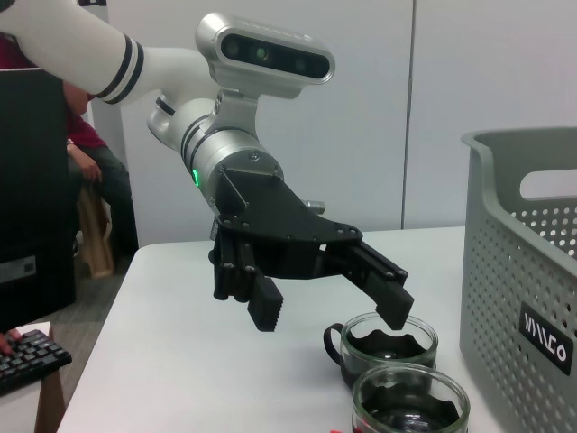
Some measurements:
Prompt: Which has the larger distance to the camera, the spot at pixel 56,198 or the spot at pixel 508,158?
Response: the spot at pixel 56,198

Prompt: What's the distance from my viewpoint to the spot at pixel 93,321?
Response: around 204.5 cm

Prompt: how far is it the spot at pixel 358,218 to the spot at pixel 68,218
Response: around 41.7 cm

